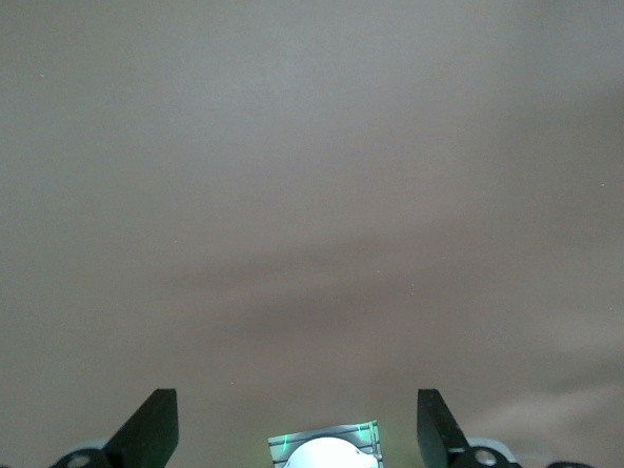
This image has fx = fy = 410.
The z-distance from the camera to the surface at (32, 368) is 26 inches.
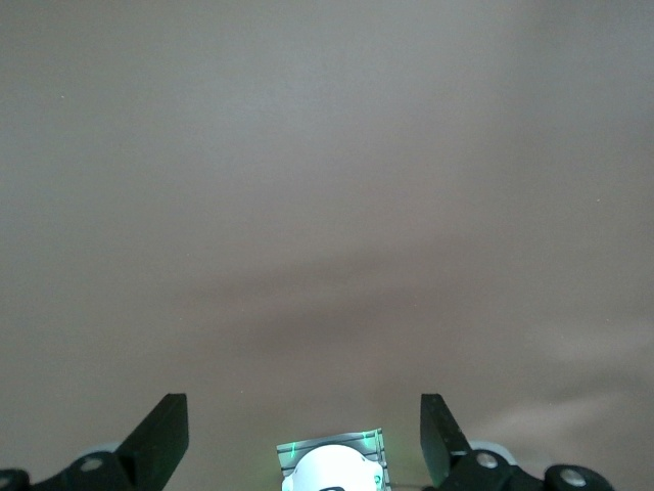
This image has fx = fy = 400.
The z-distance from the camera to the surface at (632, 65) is 24 inches.
